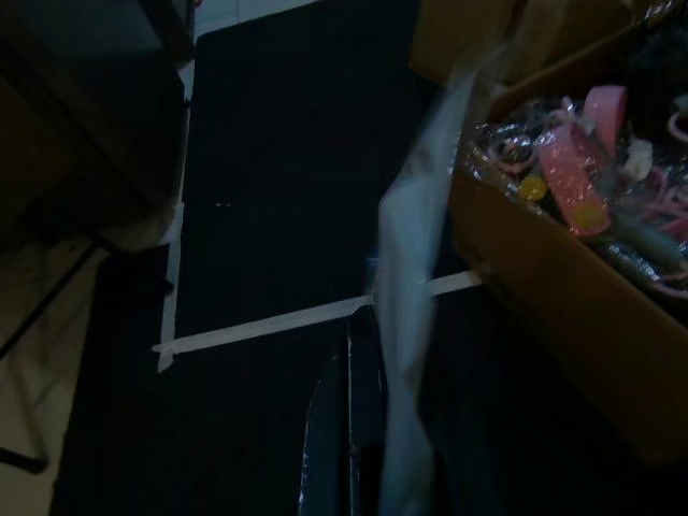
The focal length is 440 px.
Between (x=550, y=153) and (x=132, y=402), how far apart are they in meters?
0.863

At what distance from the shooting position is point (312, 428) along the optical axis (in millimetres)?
70

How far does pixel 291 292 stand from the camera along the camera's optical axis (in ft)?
3.091

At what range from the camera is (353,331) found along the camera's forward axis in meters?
0.084

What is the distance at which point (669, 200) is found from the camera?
1.667ft

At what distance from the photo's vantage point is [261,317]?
0.921 m

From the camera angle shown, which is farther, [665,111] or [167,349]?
[167,349]

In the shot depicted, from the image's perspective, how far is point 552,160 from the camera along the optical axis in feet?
1.700

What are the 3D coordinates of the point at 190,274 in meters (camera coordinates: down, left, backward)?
(0.054, 0.364, -1.027)

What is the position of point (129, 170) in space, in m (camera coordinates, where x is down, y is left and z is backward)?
(-0.192, 0.511, -1.030)

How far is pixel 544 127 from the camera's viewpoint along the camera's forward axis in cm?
54.9

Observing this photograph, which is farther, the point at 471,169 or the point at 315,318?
the point at 315,318

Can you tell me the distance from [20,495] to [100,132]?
0.723 metres

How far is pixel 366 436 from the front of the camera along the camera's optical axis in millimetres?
68

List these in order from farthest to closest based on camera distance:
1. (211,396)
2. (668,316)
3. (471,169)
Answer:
(211,396) → (471,169) → (668,316)

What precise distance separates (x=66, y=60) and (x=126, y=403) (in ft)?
2.253

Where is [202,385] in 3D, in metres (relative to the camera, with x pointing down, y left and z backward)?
(0.263, 0.282, -0.859)

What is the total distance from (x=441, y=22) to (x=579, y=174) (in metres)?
0.725

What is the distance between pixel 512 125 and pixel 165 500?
2.694 feet

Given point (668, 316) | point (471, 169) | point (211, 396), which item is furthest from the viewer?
point (211, 396)

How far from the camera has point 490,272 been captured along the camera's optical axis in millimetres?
795

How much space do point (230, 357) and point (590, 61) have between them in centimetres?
82.3

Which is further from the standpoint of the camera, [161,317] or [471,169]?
[161,317]
